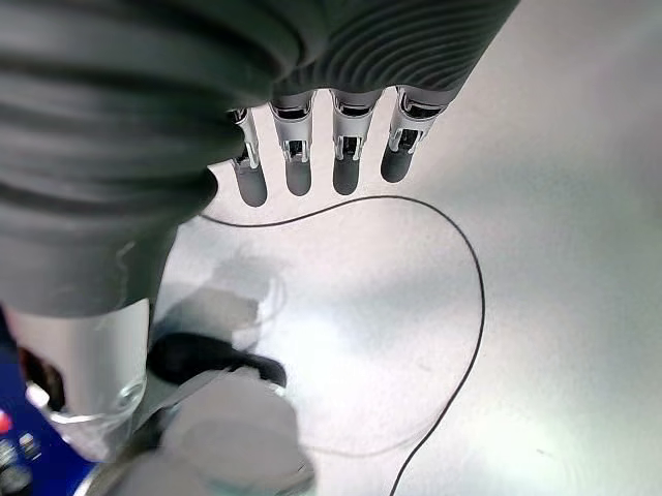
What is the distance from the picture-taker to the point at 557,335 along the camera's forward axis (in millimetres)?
572

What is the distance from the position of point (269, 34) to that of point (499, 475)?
68.2 cm

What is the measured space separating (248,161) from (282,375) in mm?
402

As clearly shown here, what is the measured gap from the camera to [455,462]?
0.520 m

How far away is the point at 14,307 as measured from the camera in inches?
1.70

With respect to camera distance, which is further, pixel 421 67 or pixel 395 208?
pixel 395 208

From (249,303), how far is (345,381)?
0.632 ft

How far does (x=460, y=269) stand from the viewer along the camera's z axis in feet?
1.846

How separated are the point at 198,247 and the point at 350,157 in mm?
404

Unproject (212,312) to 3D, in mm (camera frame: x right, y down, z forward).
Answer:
(-154, 74, 494)

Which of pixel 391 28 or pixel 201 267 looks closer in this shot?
pixel 391 28

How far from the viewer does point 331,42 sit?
6.1cm

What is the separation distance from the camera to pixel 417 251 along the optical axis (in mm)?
556

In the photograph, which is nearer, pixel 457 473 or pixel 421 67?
pixel 421 67

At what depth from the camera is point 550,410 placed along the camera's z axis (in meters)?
0.550

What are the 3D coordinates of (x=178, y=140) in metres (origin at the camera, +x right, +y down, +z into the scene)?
(-0.017, -0.015, 0.040)

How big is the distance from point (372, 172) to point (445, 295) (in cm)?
24.4

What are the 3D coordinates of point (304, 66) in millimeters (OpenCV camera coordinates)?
(-2, -39, 64)

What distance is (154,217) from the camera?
0.043 metres

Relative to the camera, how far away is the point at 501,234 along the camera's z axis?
585mm

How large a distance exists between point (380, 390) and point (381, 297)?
14.5 centimetres
